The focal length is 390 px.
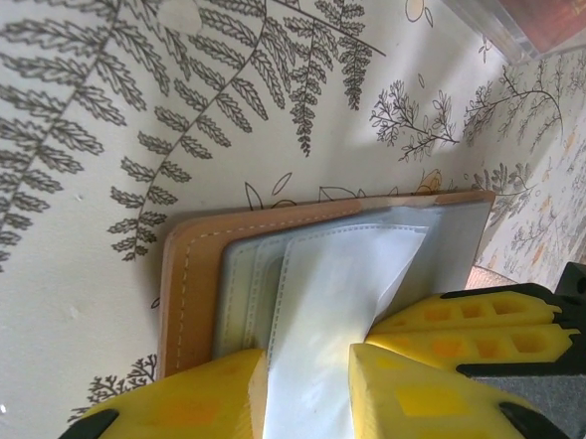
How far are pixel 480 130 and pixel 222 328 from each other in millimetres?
133

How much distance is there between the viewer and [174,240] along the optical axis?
0.072 meters

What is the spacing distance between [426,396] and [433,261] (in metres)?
0.095

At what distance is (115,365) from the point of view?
7.7 cm

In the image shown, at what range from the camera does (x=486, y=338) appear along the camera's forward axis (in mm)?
121

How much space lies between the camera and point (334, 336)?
118mm

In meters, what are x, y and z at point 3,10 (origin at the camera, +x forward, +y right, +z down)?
(0.048, -0.036, -0.026)

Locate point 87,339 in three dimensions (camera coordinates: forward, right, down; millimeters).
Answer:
(71, -38, 22)

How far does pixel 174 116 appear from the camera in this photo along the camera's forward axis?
0.068 meters

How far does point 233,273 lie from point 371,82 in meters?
0.060

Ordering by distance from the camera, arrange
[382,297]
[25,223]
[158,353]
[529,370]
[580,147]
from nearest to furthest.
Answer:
[25,223], [158,353], [529,370], [382,297], [580,147]

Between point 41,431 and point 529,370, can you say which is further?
point 529,370

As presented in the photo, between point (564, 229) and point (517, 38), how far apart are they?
0.325 metres

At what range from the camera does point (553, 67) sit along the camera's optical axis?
19.5 cm

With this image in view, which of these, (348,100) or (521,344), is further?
(521,344)

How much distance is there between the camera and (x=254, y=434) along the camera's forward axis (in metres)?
0.079

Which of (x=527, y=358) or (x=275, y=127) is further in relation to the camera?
(x=527, y=358)

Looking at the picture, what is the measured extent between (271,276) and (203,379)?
0.027 metres

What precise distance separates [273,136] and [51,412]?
2.68 inches

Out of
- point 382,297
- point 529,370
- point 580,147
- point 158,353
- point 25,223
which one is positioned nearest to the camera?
point 25,223

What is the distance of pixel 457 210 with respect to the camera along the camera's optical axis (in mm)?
154

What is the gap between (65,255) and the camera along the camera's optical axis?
2.49 inches

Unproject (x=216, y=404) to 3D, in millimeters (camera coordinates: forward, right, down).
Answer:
(66, -13, 32)
